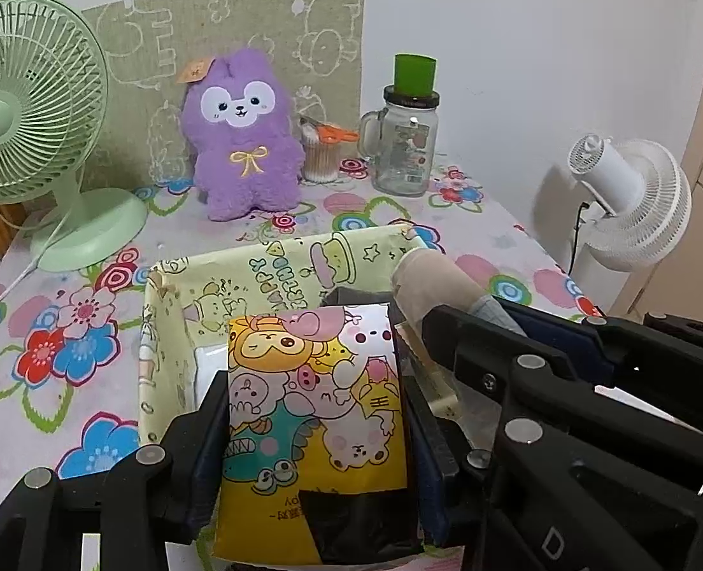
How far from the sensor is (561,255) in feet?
3.221

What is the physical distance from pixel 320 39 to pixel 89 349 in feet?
1.592

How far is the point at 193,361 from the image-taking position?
281 mm

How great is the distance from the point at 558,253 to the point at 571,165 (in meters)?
0.393

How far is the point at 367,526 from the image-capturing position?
0.247 ft

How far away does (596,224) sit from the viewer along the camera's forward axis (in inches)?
26.48

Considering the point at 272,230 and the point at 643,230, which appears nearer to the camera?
the point at 272,230

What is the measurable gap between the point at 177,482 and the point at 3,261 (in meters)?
0.536

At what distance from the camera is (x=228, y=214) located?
17.77 inches

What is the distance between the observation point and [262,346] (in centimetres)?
10.4

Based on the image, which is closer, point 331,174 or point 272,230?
point 272,230

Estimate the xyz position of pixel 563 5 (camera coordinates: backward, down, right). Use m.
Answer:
(-0.512, -0.514, 0.414)

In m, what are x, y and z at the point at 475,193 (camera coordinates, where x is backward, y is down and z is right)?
(-0.547, -0.133, 0.185)

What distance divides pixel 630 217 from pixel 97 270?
872 millimetres

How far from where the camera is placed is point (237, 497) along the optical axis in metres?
0.076

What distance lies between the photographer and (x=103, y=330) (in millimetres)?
317

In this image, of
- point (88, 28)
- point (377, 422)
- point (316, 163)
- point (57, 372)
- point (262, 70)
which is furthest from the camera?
point (316, 163)

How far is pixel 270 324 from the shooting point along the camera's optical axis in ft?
0.359

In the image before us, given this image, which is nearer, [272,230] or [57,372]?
[57,372]

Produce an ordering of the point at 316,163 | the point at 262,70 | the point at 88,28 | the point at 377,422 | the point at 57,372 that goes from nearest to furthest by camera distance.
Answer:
the point at 377,422 < the point at 88,28 < the point at 57,372 < the point at 262,70 < the point at 316,163

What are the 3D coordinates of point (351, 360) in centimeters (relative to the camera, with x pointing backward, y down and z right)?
(-10.4, 2.0, 0.0)

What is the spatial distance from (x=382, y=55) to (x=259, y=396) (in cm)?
56.4

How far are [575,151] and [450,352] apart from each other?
711mm
